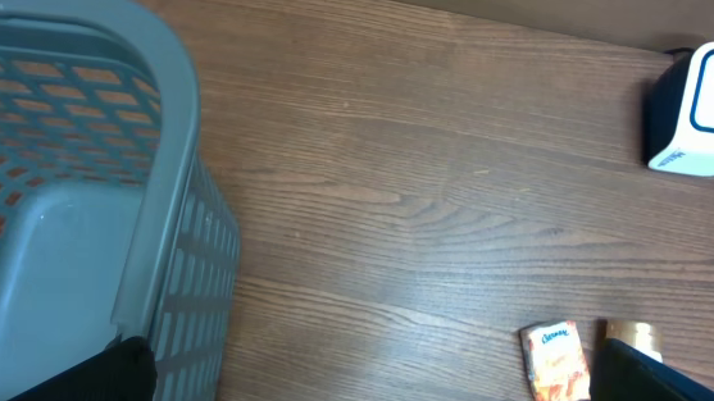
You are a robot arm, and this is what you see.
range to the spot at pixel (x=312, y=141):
19.4 inches
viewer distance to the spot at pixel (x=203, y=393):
13.7 inches
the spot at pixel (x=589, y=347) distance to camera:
16.9 inches
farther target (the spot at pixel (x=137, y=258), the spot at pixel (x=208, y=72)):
the spot at pixel (x=208, y=72)
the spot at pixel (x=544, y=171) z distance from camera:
19.0 inches
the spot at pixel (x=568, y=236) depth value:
18.1 inches
